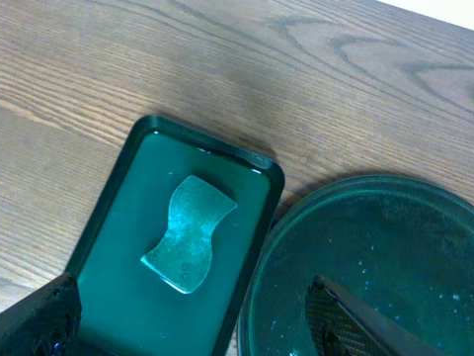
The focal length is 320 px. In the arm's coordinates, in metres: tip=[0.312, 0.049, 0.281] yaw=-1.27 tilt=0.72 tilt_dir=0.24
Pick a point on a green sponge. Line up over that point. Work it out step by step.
Green sponge: pixel (179, 258)
Going straight down, the gripper lands at: (178, 272)
Offset right in the picture ≈ -0.001 m
Offset up in the picture ≈ 0.015 m
Picture right, in the arm's axes = (cos(yaw), sin(yaw)) = (cos(-1.27), sin(-1.27)) = (0.296, -0.955)
Picture up, in the arm's axes = (-sin(yaw), cos(yaw)) = (0.955, 0.296)
Move = offset right · picture right + offset up · picture up = -0.001 · (0.296, -0.955) + 0.015 · (0.955, 0.296) = (0.014, 0.005) m
Goal = tip + move = (0.312, 0.049) + (0.014, 0.005) = (0.326, 0.054) m
Length of the move = √(0.014² + 0.005²) = 0.015 m
Already lined up (within 0.02 m)? 0.015 < 0.02, so yes
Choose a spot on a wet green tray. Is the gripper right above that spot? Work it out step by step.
Wet green tray: pixel (144, 319)
Going straight down, the gripper lands at: (178, 272)
Offset right in the picture ≈ -0.037 m
Offset up in the picture ≈ -0.052 m
Picture right, in the arm's axes = (cos(yaw), sin(yaw)) = (cos(-1.27), sin(-1.27)) = (0.296, -0.955)
Picture up, in the arm's axes = (-sin(yaw), cos(yaw)) = (0.955, 0.296)
Move = offset right · picture right + offset up · picture up = -0.037 · (0.296, -0.955) + (-0.052) · (0.955, 0.296) = (-0.061, 0.020) m
Goal = tip + move = (0.312, 0.049) + (-0.061, 0.020) = (0.251, 0.069) m
Length of the move = √((-0.061)² + 0.020²) = 0.064 m
Lined up (within 0.02 m)? 0.064 ≥ 0.02, so no
